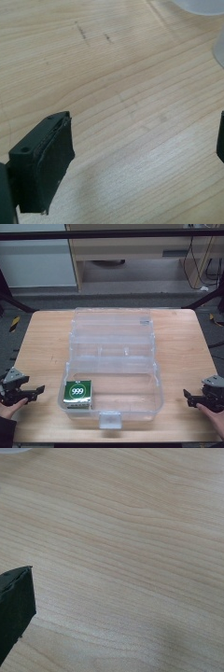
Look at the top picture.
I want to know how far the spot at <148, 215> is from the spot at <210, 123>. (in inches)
Roughly 3.2 inches
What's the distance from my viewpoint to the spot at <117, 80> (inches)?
Roughly 6.9 inches
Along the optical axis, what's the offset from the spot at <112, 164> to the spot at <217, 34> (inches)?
Roughly 2.4 inches
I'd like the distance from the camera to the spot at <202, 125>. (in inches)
Roughly 5.9 inches
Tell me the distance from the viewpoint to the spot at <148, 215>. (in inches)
Roughly 4.8 inches
